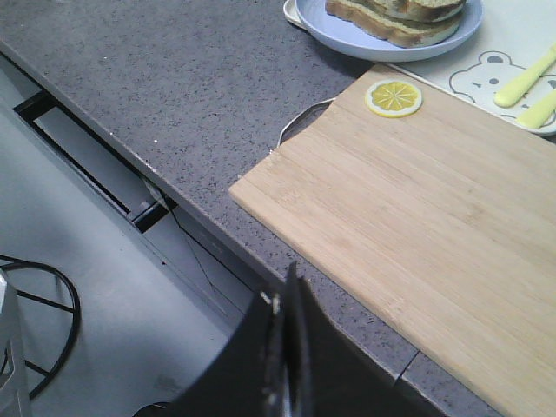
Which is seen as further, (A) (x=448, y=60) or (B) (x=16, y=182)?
(B) (x=16, y=182)

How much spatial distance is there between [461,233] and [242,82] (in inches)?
12.05

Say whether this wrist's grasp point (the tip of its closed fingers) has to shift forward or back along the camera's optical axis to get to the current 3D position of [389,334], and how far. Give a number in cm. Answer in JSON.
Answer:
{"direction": "forward", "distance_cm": 21.4}

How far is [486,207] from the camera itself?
0.369 meters

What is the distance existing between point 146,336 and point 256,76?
2.972 ft

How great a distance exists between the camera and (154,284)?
4.166ft

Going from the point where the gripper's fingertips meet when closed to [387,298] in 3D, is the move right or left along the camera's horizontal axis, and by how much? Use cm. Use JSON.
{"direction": "right", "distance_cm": 8.4}

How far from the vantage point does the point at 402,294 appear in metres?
0.331

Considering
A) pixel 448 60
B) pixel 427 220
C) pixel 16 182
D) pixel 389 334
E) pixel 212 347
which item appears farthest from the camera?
pixel 16 182

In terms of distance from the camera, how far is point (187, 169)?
44.7 cm

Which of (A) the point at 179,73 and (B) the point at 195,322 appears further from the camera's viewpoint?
(B) the point at 195,322

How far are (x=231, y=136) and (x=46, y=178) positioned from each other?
1323 mm

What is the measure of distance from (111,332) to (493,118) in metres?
1.119

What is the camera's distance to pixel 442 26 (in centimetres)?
48.8

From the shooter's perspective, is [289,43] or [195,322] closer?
[289,43]

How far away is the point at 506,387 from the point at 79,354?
115.8 cm

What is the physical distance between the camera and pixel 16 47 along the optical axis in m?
0.609

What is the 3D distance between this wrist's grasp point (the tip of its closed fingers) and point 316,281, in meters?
0.248

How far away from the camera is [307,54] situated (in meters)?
0.540

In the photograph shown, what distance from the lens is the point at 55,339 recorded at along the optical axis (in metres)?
1.204

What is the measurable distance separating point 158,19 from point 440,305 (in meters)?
0.532

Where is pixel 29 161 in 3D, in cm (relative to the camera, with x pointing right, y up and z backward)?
(-91.4, 13.8, -160.3)

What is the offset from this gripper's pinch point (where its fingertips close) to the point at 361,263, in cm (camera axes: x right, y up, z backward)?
(6.8, -2.1, -23.3)

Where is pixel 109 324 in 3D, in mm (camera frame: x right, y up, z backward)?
(-465, -354, -1212)

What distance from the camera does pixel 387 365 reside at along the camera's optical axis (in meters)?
0.319

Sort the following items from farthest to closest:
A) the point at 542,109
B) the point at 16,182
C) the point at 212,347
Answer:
the point at 16,182
the point at 212,347
the point at 542,109

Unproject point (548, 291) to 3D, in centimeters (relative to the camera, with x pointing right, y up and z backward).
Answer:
(20.3, -6.9, -32.1)
